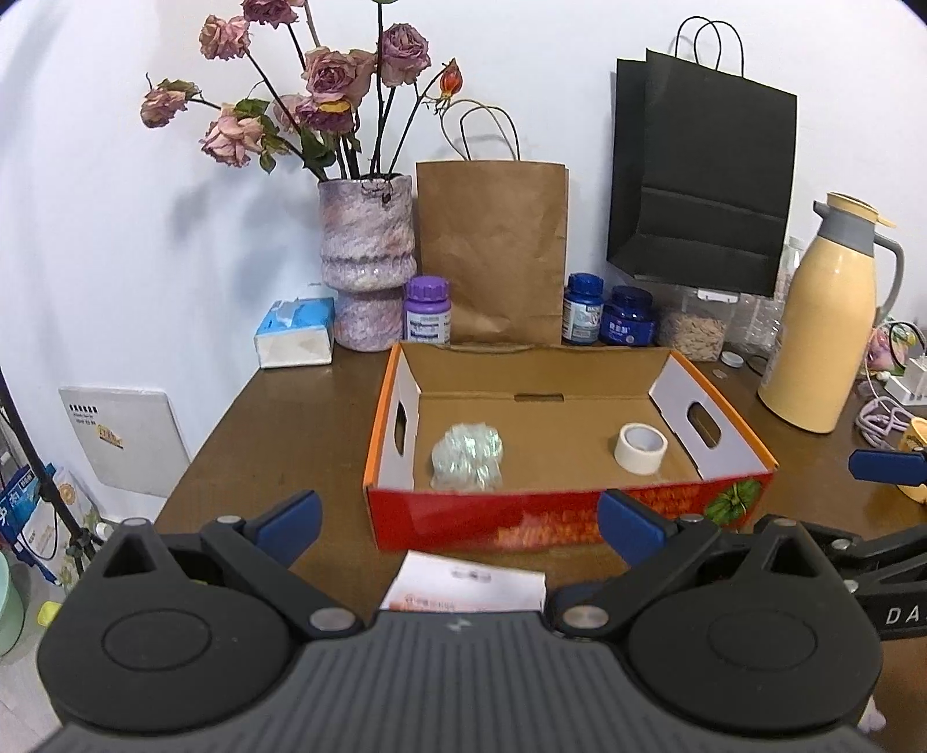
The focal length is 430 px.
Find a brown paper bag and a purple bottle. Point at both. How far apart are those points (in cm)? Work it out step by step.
Brown paper bag: pixel (491, 218), depth ≈ 54.4 cm
Purple bottle: pixel (426, 320), depth ≈ 55.8 cm
Difference across the image ≈ 16.1 cm
Depth difference = 55.8 − 54.4 = 1.4 cm
Total distance = √(difference across the image² + depth difference²) = √(16.1² + 1.4²) = 16.2 cm
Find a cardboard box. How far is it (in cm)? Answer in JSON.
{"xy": [558, 406], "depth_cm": 48.7}
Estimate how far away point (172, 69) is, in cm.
45.3
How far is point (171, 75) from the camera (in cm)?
45.9
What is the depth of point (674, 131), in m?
0.44
